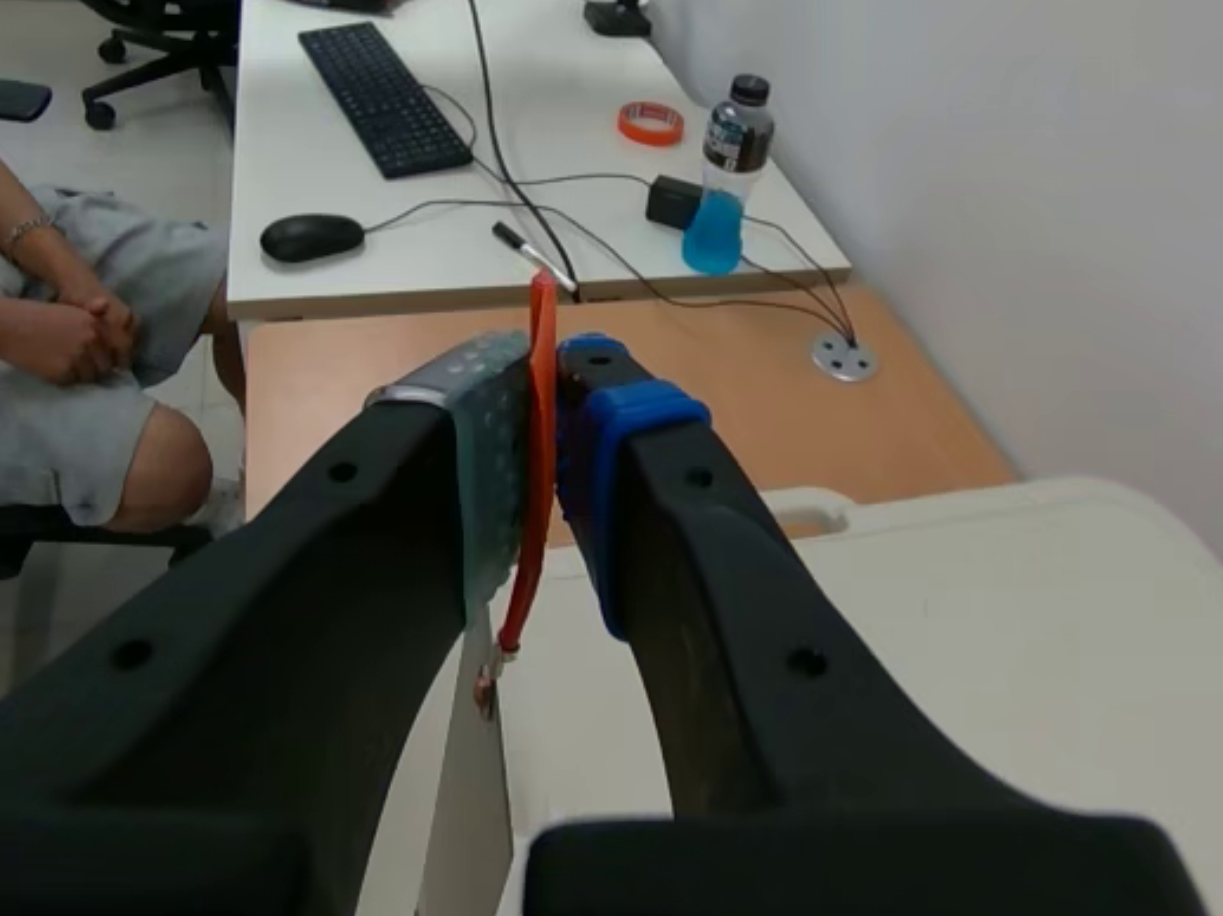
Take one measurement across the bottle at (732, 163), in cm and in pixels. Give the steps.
True size ≈ 22.9 cm
Edges: (705, 273), (754, 76)
Size in pixels = √((754 - 705)² + (273 - 76)²) = 203 px
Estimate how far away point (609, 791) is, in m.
0.395
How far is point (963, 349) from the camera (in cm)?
95.5
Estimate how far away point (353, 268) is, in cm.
96.0
